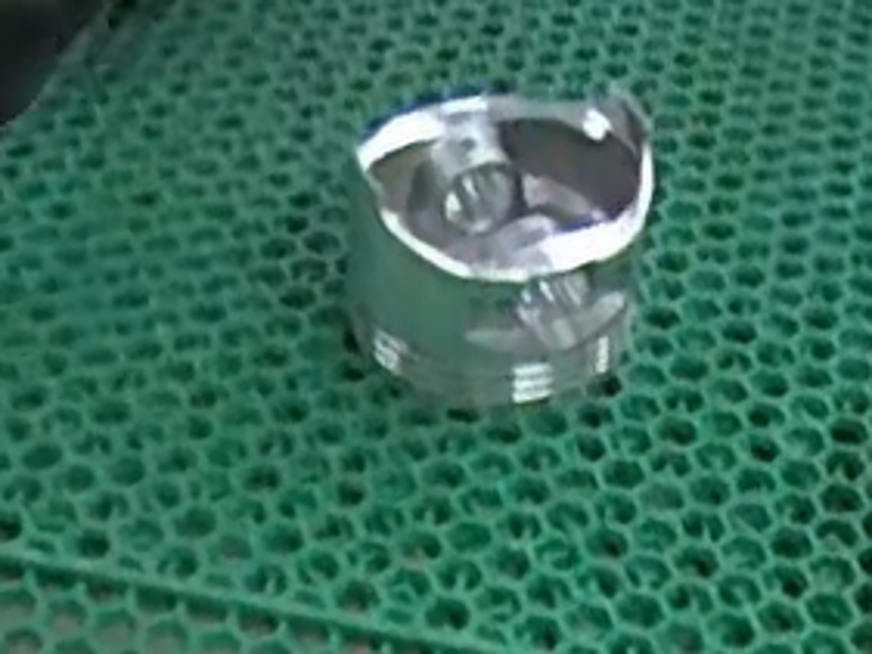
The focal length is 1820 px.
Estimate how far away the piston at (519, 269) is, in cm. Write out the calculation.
Opposite edges: (489, 92), (489, 407)
Physical span ≈ 7.9 cm
Span in the image = 407 - 92 = 315 px
Depth = focal length * physical span / span in the image = 1820 * 7.9 / 315 = 45.6 cm
